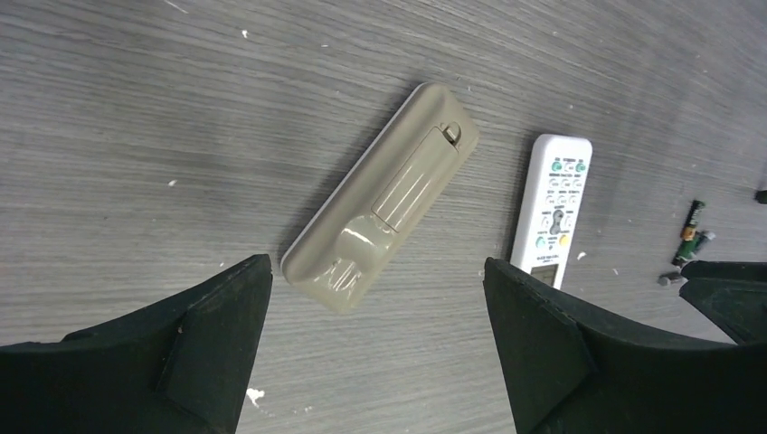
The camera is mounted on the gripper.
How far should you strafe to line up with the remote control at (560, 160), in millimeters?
121 millimeters right
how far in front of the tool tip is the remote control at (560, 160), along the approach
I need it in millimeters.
113 millimeters
